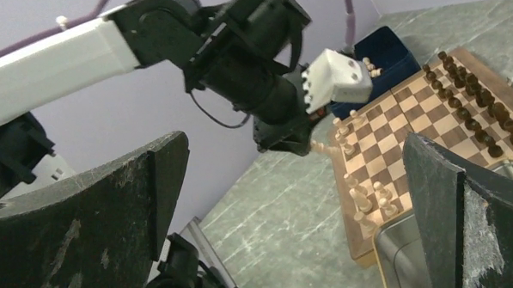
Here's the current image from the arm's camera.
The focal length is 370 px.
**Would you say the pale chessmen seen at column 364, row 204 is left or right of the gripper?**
right

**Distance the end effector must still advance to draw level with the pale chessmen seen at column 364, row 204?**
13.1 cm

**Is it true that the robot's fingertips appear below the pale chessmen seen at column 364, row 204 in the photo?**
no

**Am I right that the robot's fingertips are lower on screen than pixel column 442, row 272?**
no

